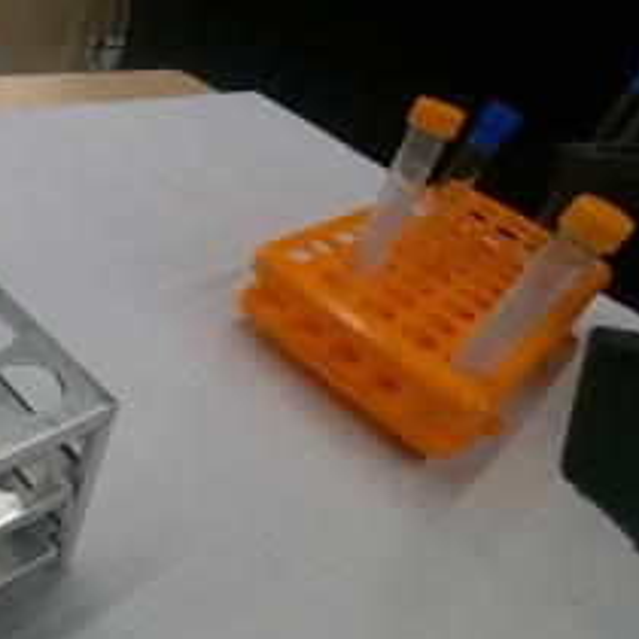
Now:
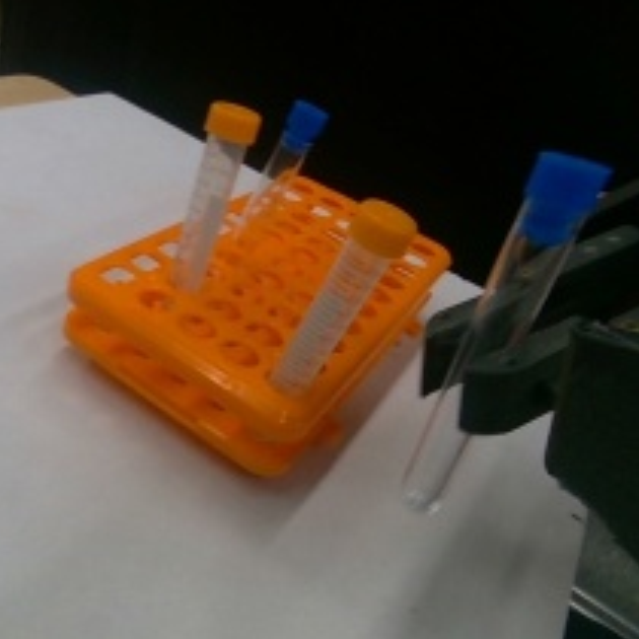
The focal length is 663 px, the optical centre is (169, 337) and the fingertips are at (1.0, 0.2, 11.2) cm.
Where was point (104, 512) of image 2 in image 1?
[282, 471]
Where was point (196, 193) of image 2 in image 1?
[388, 181]
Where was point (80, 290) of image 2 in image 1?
[265, 265]
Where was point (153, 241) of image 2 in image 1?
[332, 227]
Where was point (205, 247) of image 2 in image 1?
[386, 236]
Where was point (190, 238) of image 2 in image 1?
[376, 225]
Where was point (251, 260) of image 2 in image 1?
[419, 254]
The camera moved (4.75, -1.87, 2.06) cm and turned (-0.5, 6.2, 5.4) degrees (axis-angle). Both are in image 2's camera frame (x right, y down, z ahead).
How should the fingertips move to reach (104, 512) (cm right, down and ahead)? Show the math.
Same point in image 1: (282, 471)
Lens distortion: small
With the camera's turn undone = (282, 471) rotated by (0.5, -6.2, -5.4) degrees = (221, 456)
Disparity in x = 221 - 104 = 117 px
Pixels from centre = 221 - 169 = 52 px
Depth = (focal length · move right - pixels from centre · move ahead) / disparity = (663 · 4.75 - 52 · 2.06) / 117 = (3149.25 - 107.12) / 117 = 3042.13 / 117 = 26.0 cm
Right of the camera = (x - centre x) · depth / focal length = (104 - 169) · 26.0 / 663 = -2.5 cm
Down from the camera = (y - centre y) · depth / focal length = (512 - 337) · 26.0 / 663 = 6.9 cm
From the fingertips = (right, down, depth) - fingertips = (-2.5, 6.9, 26.0) - (1.0, 0.2, 11.2) = (-3.5, 6.7, 14.8) cm
Between the fingers? no
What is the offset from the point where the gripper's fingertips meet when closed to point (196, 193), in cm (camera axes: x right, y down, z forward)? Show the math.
Same point in image 1: (388, 181)
Lens distortion: small
With the camera's turn undone = (388, 181) rotated by (0.5, -6.2, -5.4) degrees = (296, 163)
Disparity in x = 296 - 196 = 100 px
Pixels from centre = 296 - 169 = 127 px
Depth = (focal length · move right - pixels from centre · move ahead) / disparity = (663 · 4.75 - 127 · 2.06) / 100 = (3149.25 - 261.62) / 100 = 2887.63 / 100 = 28.9 cm
Right of the camera = (x - centre x) · depth / focal length = (196 - 169) · 28.9 / 663 = 1.2 cm
Down from the camera = (y - centre y) · depth / focal length = (193 - 337) · 28.9 / 663 = -6.3 cm
From the fingertips = (right, down, depth) - fingertips = (1.2, -6.3, 28.9) - (1.0, 0.2, 11.2) = (0.2, -6.5, 17.7) cm
Between the fingers? no
